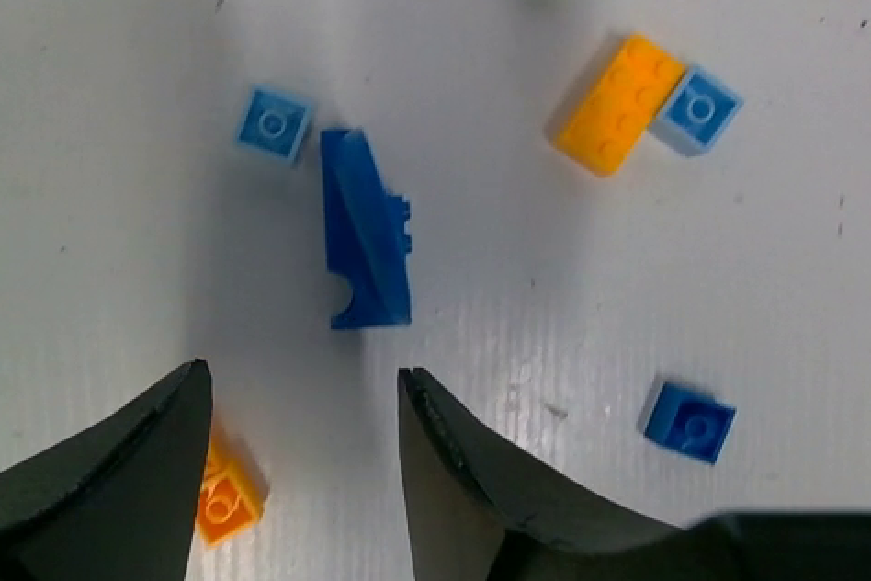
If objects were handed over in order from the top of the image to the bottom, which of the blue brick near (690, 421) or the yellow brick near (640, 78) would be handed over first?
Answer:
the yellow brick
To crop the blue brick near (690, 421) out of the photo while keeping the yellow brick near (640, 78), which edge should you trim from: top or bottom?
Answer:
bottom
